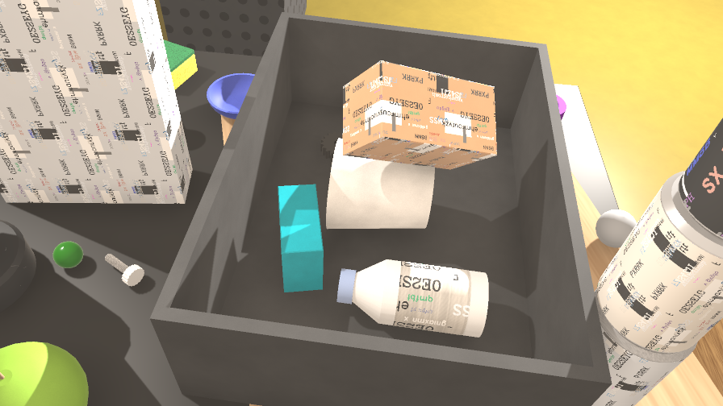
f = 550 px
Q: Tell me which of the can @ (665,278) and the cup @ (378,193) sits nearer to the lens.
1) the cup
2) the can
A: 2)
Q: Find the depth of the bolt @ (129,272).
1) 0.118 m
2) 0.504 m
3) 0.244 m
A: 2)
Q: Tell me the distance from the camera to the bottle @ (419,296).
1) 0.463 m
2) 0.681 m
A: 1)
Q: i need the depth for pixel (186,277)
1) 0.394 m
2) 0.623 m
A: 1)
